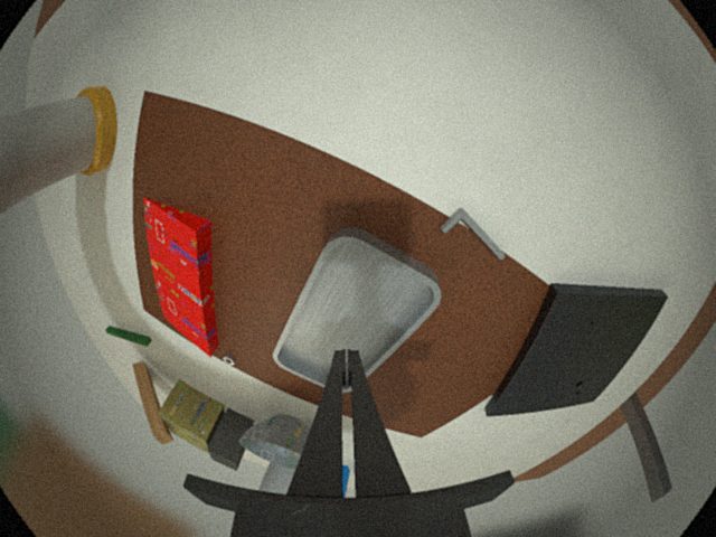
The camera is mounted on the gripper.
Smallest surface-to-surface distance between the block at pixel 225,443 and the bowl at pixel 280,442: 2.2 centimeters
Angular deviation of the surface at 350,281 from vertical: 90 deg
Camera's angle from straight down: 32 deg
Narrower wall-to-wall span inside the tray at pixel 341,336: 7.2 centimeters
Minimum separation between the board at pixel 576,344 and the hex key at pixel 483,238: 5.2 centimeters
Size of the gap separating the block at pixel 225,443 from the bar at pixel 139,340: 16.1 centimeters
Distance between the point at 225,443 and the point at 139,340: 20.1 centimeters
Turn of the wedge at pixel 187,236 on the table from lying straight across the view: 73 deg
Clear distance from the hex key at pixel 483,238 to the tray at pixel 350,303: 2.6 centimeters
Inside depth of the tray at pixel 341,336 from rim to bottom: 1.0 centimeters
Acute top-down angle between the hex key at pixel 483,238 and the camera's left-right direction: 38 deg
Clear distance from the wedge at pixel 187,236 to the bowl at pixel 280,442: 11.3 centimeters
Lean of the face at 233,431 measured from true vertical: 0 deg
